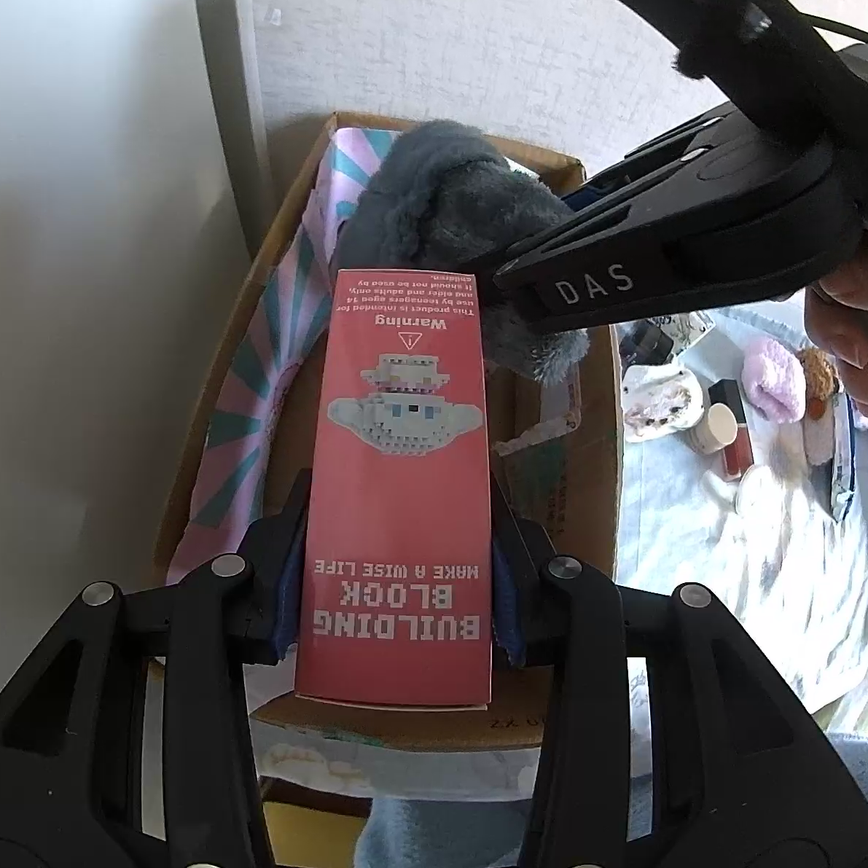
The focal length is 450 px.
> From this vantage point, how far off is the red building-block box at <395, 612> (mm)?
Approx. 85 mm.
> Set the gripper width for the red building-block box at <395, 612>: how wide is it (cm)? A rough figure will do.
Approx. 4 cm.
